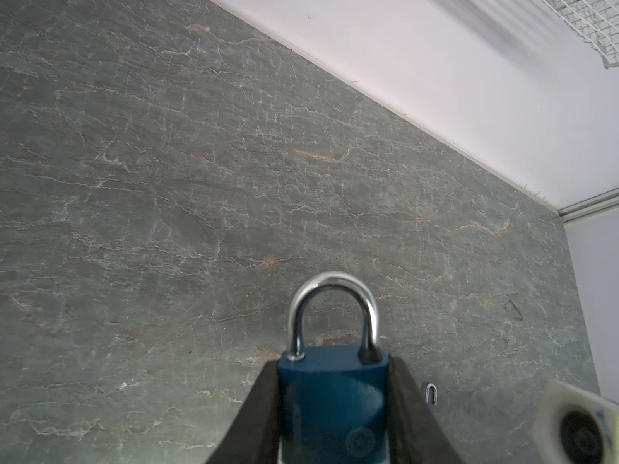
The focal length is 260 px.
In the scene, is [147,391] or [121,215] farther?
[121,215]

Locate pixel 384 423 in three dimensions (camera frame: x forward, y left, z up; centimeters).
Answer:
(8.0, -2.4, -5.6)

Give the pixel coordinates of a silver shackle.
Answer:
[334, 306]

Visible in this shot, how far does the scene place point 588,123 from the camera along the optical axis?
470mm

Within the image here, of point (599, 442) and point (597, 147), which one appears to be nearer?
point (599, 442)

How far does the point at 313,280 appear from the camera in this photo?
89mm

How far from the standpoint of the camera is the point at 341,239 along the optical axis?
38.0 centimetres

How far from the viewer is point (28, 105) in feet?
0.99

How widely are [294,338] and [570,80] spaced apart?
637 mm

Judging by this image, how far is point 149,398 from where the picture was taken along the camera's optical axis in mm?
256

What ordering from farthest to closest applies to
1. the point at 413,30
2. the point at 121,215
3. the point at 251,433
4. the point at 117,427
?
1. the point at 413,30
2. the point at 121,215
3. the point at 117,427
4. the point at 251,433

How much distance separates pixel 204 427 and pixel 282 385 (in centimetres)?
23.9

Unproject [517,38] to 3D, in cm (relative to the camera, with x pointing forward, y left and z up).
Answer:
(39.8, -34.0, 29.6)

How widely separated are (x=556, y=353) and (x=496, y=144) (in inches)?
16.29

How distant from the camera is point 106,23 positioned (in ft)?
1.20

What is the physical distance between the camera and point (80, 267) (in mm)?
270

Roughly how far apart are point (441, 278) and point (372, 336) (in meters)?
0.39

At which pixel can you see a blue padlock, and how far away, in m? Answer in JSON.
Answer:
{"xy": [334, 401], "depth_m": 0.076}

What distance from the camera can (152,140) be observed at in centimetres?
33.4
